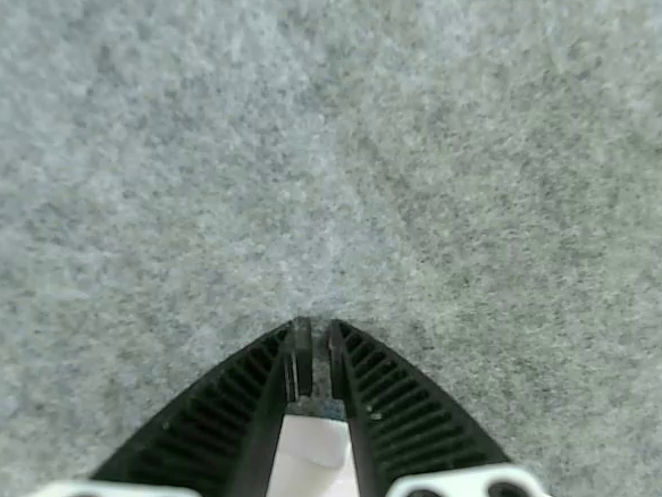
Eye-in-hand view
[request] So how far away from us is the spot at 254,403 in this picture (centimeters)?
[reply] It's about 10 cm away.
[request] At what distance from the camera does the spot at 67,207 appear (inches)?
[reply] About 4 in from the camera.
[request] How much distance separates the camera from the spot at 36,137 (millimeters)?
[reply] Close to 101 mm.
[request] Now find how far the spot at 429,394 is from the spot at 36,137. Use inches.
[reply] About 4 in apart.
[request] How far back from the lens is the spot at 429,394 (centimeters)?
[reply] 10 cm, roughly.
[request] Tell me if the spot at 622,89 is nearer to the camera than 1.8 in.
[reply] No.
